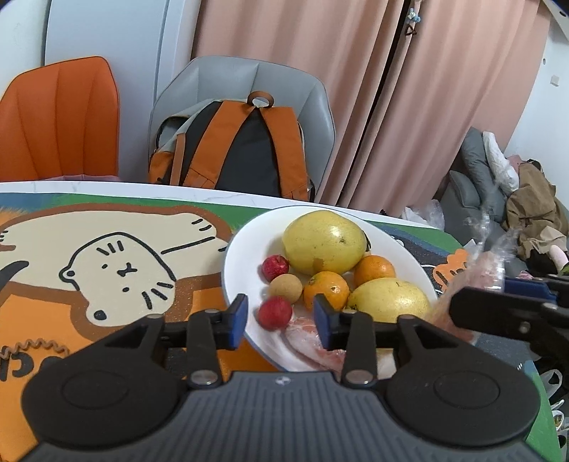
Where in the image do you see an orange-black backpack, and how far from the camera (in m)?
(235, 149), 0.537 m

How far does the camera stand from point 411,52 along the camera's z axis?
1.055m

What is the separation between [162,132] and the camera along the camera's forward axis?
0.549 meters

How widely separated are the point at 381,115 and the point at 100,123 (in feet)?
4.462

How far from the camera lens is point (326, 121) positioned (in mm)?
615

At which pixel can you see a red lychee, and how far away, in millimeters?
(274, 313), 182 millimeters

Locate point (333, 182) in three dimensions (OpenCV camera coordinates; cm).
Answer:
(31.8, -33.6, 159.8)

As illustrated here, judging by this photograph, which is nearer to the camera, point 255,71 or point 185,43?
point 255,71

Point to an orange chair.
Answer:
[57,117]

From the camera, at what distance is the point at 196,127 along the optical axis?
1.764 ft

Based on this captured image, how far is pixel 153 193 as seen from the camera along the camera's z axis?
1.034 ft

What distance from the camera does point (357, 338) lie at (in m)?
0.084

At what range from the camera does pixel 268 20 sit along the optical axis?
951 millimetres

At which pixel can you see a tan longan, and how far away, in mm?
(285, 287), 216 mm

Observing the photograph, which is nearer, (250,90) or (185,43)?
(250,90)

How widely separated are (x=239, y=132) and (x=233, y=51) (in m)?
0.846

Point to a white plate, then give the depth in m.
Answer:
(245,245), 0.233 m

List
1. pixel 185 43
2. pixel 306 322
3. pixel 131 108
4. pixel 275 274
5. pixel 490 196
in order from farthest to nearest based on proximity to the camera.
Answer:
pixel 490 196 > pixel 185 43 > pixel 131 108 > pixel 275 274 > pixel 306 322

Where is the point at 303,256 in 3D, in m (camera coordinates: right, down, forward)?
(0.019, 0.017, 0.229)

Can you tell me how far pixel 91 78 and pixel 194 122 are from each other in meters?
0.446

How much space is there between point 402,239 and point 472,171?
1772 mm

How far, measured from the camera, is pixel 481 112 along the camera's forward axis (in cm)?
140.0
